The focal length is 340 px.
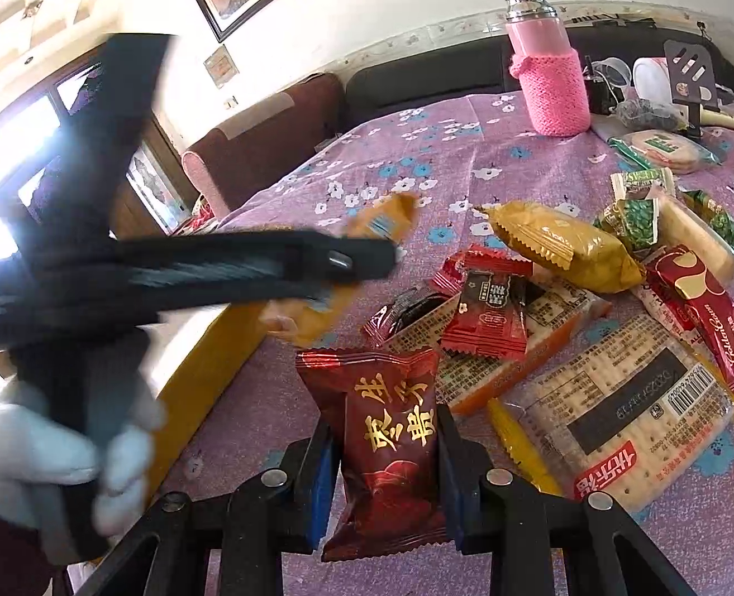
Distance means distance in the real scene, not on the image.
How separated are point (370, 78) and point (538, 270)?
1.682 m

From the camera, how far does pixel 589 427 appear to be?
9.5cm

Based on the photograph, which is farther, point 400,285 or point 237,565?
point 400,285

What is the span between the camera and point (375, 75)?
1430 millimetres

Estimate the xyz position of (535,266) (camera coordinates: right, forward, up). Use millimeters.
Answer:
(87, 163, 18)

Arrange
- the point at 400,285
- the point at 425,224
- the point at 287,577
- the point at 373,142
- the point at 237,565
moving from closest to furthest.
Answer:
the point at 237,565 < the point at 287,577 < the point at 400,285 < the point at 425,224 < the point at 373,142

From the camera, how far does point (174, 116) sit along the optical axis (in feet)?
8.451

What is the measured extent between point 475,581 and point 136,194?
3.483 metres

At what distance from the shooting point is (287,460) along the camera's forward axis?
0.083m

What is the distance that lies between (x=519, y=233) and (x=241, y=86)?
263.0cm

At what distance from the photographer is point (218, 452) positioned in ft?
0.607

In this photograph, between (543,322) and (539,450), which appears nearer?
(539,450)

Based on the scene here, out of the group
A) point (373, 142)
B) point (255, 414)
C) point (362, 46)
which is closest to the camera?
point (255, 414)

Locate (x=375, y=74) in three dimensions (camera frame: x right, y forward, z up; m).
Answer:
(0.026, 1.430, 1.103)

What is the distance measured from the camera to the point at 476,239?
0.236 metres

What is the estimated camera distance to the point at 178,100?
238.8 centimetres

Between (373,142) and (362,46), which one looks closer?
(373,142)

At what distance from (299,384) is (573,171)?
0.911 feet

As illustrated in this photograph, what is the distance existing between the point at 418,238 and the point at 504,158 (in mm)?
141

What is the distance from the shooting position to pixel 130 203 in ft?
8.308

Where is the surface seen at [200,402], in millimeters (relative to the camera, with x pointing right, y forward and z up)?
(-114, 206, -68)

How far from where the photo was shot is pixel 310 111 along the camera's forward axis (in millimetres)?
1551

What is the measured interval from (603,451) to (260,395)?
0.194m
